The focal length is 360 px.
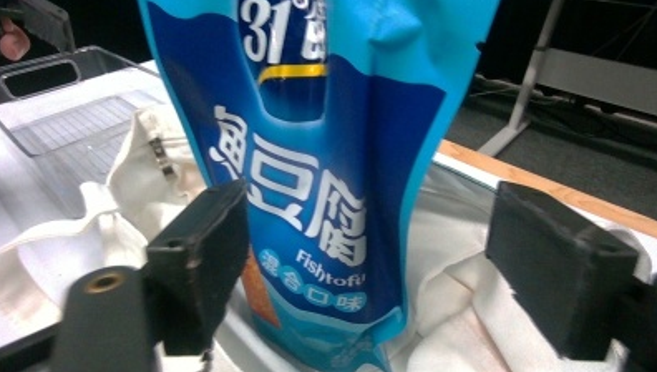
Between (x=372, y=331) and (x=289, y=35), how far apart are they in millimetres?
145

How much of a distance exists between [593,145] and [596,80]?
0.332 m

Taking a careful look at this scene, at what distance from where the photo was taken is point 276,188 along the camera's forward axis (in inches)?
6.52

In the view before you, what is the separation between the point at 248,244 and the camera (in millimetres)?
97

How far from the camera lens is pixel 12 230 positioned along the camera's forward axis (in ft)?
1.117

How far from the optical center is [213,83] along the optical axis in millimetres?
176

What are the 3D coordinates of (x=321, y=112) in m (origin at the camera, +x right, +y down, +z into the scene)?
(-0.003, -0.029, 0.144)

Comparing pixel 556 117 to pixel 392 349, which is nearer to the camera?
pixel 392 349

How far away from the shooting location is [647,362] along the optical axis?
0.198 feet

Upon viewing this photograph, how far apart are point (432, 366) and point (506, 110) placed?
1.908 m

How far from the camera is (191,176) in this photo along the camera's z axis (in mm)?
307

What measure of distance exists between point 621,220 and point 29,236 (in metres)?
0.501

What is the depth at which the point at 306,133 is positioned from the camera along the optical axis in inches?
5.90

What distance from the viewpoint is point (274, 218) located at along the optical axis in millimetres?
171

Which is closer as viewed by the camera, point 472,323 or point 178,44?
point 178,44

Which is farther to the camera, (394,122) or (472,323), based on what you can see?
(472,323)

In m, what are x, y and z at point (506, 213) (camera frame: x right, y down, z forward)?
(0.045, 0.007, 0.090)

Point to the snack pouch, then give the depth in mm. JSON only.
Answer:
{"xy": [330, 180], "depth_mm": 143}
